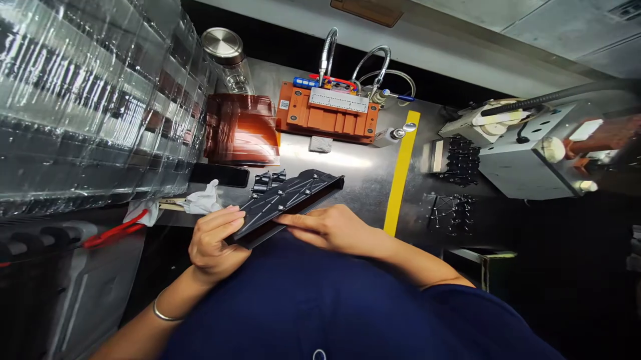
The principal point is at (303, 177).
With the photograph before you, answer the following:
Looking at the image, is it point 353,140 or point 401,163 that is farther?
point 401,163

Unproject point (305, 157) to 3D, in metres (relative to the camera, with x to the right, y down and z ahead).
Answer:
(0.006, -0.089, 0.533)

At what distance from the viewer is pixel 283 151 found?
511 millimetres

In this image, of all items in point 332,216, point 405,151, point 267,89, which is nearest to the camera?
point 332,216

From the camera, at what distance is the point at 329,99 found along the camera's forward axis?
418 mm

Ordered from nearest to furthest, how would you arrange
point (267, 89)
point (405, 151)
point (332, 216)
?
point (332, 216)
point (267, 89)
point (405, 151)

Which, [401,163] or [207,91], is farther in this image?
[401,163]

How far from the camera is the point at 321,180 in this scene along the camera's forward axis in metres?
0.237

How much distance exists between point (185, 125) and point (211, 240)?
342mm

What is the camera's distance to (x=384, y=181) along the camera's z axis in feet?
1.858

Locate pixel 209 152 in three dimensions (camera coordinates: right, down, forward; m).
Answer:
(-0.271, -0.096, 0.454)

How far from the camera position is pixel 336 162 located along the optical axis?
547 mm

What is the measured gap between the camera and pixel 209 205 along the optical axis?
447 mm

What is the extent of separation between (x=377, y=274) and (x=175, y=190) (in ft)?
1.589

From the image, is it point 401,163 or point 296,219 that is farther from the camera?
point 401,163

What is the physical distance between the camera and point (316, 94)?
0.413 metres

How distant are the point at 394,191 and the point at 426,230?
0.244m

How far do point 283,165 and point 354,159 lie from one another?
251 mm

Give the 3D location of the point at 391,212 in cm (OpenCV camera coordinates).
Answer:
(31.8, 17.1, 57.0)

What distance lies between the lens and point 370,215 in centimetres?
55.2

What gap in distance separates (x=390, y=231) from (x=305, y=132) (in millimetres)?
542

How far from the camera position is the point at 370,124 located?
0.466 meters

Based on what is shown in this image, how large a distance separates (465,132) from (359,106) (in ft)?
1.385
